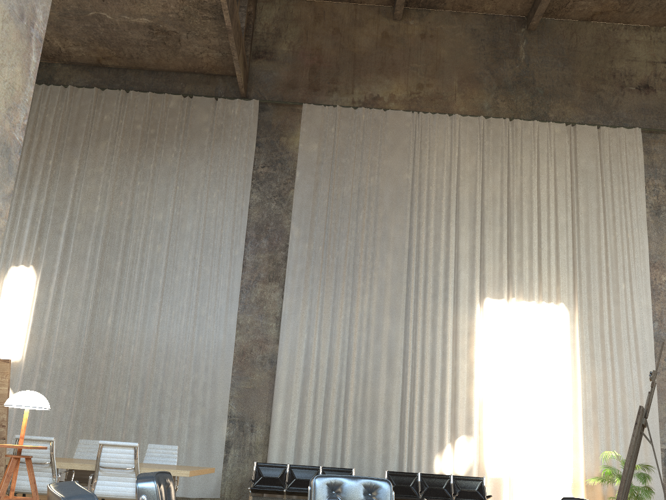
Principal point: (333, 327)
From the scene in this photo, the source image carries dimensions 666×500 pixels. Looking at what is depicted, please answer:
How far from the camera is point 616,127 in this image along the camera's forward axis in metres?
12.9

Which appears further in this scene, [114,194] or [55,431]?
[114,194]

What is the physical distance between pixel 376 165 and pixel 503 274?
11.9 feet

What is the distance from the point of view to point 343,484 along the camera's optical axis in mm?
4139

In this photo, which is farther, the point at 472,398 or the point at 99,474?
the point at 472,398

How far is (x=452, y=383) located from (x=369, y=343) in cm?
188

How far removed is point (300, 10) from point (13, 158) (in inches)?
461

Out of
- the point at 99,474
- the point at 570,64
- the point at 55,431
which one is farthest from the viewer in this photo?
the point at 570,64

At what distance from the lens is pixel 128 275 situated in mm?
11828

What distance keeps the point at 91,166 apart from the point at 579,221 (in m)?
10.6

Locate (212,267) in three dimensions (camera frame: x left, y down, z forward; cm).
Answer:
(252, -124, 1195)

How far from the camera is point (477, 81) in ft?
43.5

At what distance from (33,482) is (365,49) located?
12712mm

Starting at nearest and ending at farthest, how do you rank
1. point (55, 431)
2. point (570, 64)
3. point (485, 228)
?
point (55, 431) < point (485, 228) < point (570, 64)

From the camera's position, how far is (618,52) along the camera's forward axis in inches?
533

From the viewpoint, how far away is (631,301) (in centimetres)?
1205

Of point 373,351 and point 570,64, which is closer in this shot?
point 373,351

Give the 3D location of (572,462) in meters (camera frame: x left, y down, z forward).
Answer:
(-4.74, 2.67, 11.31)

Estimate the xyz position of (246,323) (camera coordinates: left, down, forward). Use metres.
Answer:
(1.79, -0.07, 11.87)

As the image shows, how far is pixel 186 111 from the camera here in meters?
12.7

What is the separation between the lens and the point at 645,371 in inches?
461

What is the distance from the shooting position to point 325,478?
163 inches

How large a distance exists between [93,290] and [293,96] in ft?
20.2
